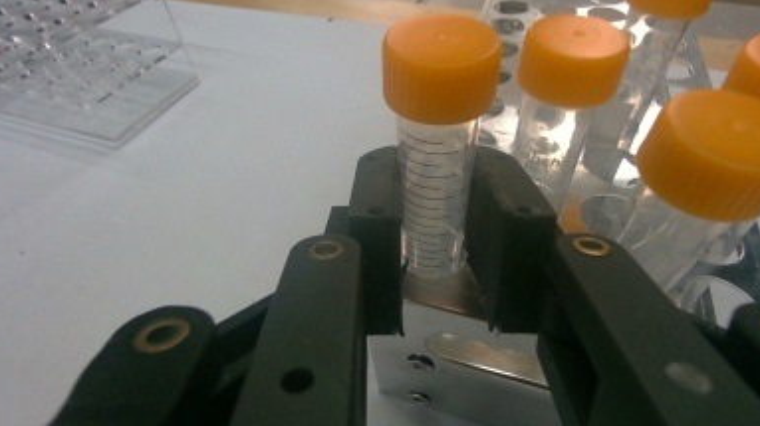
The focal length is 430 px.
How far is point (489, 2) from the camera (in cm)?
23.4
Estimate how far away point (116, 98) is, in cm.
29.4
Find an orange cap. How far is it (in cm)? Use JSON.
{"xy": [723, 155], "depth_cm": 6.2}
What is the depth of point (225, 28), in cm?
38.5
